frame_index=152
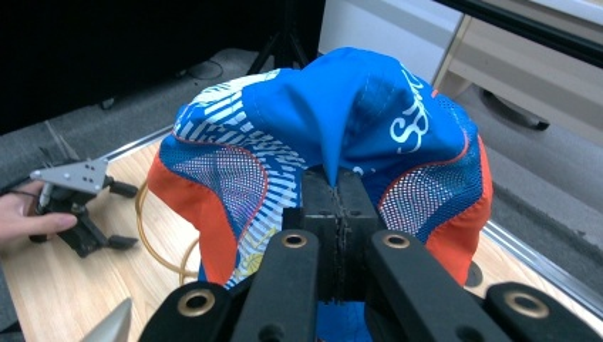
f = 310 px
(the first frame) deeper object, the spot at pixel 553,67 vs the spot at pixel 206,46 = The spot at pixel 206,46
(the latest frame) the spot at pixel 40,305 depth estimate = 0.41 metres
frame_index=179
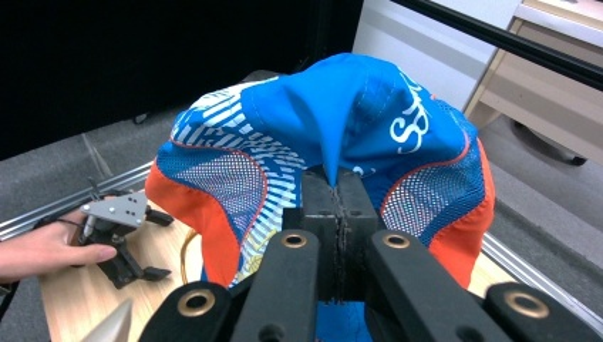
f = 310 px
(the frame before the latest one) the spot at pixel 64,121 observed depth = 1.48 metres
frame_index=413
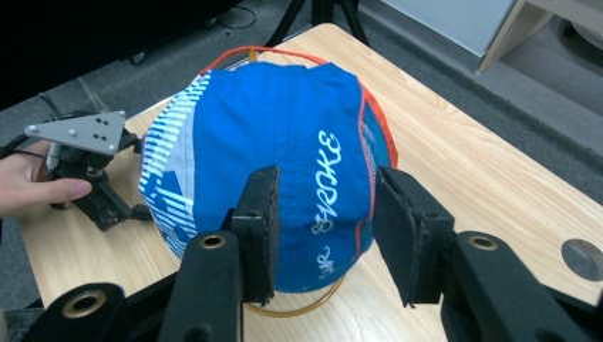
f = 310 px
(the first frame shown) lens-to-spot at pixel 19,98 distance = 1.19 metres
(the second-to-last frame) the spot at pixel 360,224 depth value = 0.08 metres
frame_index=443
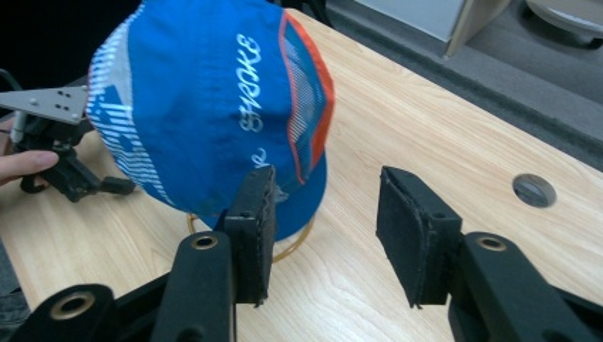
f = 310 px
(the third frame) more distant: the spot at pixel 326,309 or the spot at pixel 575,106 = The spot at pixel 575,106
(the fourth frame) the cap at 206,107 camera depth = 0.16 metres
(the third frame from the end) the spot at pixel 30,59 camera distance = 1.06 metres
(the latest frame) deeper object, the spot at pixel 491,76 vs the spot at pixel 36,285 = The spot at pixel 491,76
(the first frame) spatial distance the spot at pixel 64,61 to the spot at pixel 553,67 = 1.84 metres
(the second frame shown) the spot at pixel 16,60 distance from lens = 1.04 metres
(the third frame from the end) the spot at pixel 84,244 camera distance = 0.41 metres
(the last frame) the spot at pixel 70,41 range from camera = 1.18 metres
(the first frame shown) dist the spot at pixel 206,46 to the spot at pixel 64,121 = 0.78 metres
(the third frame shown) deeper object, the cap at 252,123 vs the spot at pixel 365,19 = The spot at pixel 365,19
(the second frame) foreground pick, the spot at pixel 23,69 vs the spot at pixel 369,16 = The spot at pixel 23,69
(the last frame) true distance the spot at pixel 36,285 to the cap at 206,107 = 0.35 metres
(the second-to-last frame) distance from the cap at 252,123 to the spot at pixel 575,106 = 1.65 metres
